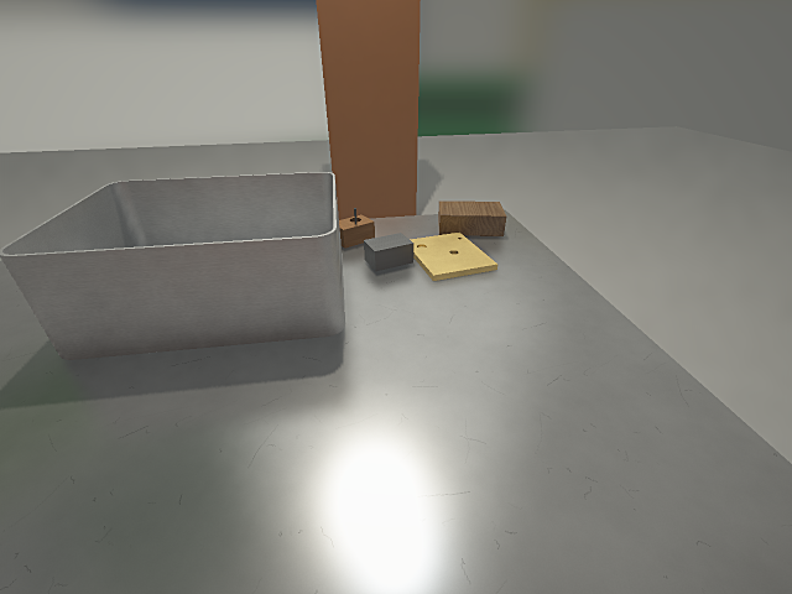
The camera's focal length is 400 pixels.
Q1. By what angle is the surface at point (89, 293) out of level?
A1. 90°

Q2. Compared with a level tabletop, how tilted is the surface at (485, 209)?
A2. 1°

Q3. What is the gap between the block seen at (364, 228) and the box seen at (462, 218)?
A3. 0.11 m

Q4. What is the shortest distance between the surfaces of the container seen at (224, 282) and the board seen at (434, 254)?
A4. 0.10 m

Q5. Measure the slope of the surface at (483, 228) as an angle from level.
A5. 90°

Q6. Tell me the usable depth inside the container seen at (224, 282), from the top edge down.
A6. 0.12 m

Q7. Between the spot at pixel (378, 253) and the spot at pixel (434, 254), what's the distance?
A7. 0.10 m

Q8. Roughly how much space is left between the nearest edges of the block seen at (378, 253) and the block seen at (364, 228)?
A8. 0.05 m

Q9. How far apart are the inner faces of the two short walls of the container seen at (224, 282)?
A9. 0.31 m

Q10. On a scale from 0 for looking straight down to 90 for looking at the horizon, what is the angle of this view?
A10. 58°

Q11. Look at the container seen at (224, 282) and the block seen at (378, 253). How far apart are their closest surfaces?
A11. 0.04 m

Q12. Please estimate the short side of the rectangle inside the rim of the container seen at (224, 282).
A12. 0.24 m

